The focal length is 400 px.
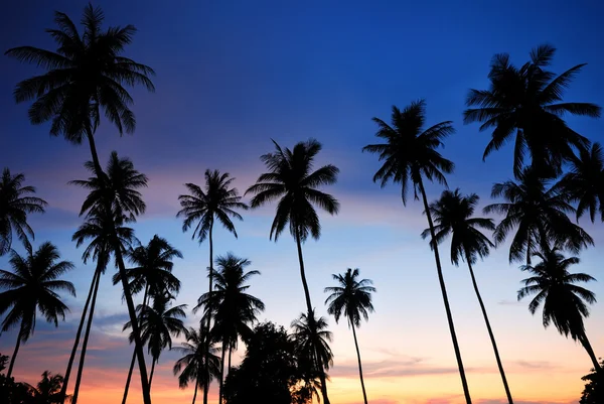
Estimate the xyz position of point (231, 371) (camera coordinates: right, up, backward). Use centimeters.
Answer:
(-507, -1208, -2834)

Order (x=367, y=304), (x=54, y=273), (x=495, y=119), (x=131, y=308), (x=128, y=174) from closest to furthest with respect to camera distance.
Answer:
(x=131, y=308) → (x=495, y=119) → (x=128, y=174) → (x=54, y=273) → (x=367, y=304)

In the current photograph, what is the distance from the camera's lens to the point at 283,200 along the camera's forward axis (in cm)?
3088

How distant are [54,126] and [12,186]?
14917 millimetres

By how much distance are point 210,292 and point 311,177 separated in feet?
52.1

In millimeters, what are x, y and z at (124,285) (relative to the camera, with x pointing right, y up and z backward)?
(-9099, -4279, -20312)

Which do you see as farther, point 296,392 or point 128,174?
point 128,174

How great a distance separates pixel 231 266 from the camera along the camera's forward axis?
40.9 meters

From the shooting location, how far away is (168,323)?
47.0 m

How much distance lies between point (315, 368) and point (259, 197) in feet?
45.7

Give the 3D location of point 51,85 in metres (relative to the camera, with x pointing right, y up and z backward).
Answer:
(-13.48, 6.29, -21.38)

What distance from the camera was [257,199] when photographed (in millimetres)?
31766

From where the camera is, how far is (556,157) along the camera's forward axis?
959 inches

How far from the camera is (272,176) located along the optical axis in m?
31.5

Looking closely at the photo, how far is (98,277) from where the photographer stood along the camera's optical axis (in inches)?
1342

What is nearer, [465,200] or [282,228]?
[282,228]

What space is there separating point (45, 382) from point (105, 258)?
1041cm

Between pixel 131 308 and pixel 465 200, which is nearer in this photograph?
pixel 131 308

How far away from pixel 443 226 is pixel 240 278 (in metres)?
20.7

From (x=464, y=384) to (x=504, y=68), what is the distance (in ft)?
64.9

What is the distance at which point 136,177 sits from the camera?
108 ft

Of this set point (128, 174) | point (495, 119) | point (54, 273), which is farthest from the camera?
point (54, 273)

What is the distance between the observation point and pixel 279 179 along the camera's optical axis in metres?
31.3
